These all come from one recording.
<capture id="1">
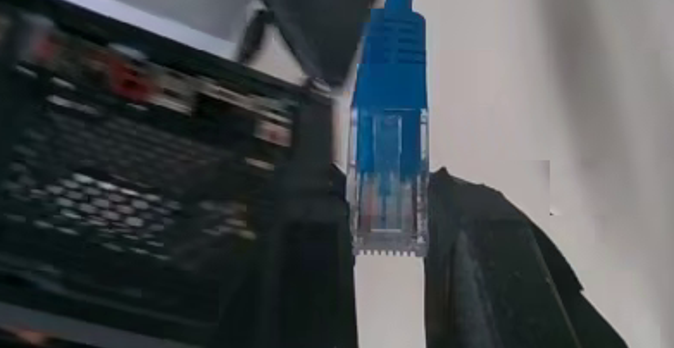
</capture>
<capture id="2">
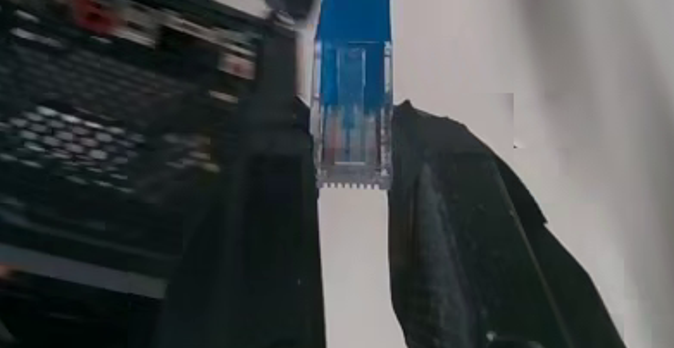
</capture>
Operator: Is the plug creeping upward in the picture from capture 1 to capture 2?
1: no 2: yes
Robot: 2
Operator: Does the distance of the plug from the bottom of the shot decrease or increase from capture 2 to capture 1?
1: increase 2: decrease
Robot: 2
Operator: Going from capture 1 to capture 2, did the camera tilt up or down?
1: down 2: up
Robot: 1
